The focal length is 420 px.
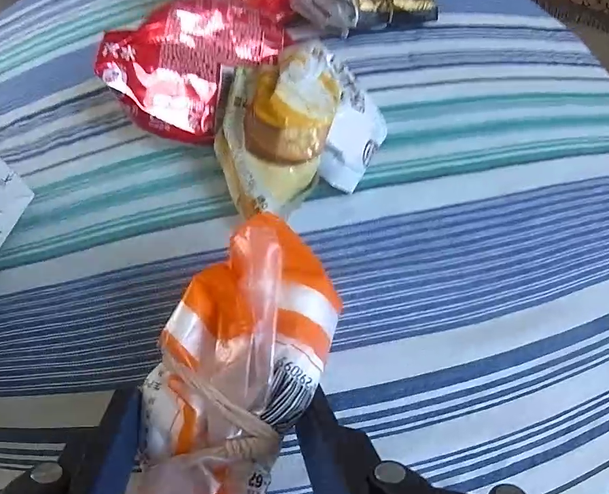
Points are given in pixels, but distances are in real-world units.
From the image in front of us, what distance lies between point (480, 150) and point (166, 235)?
0.157 meters

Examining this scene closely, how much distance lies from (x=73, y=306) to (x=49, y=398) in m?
0.043

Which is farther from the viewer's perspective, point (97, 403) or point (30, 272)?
point (30, 272)

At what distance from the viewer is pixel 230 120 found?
0.159m

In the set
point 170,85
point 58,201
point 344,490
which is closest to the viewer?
point 344,490

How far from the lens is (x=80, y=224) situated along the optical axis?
0.597ft

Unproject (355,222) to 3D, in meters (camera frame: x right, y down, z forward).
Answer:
(0.022, -0.011, 0.176)

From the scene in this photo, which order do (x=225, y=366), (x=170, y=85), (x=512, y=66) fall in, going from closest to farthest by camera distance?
1. (x=225, y=366)
2. (x=170, y=85)
3. (x=512, y=66)

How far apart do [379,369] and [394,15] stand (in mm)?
204

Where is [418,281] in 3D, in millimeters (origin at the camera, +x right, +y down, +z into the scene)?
(46, 13, 163)

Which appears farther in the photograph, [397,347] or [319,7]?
[319,7]

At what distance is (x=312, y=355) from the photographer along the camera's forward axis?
105 millimetres

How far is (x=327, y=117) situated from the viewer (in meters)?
0.151

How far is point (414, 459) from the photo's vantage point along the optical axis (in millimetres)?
132

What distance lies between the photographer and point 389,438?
0.448 ft

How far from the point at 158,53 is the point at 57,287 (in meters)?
0.116

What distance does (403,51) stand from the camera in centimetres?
23.1

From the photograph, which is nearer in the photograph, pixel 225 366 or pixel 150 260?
pixel 225 366

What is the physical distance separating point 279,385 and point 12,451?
0.132 meters

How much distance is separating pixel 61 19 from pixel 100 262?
0.902 feet

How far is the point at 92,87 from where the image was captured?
0.232m

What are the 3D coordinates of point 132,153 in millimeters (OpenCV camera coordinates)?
(-87, -50, 201)

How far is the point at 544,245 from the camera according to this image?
16.9 cm
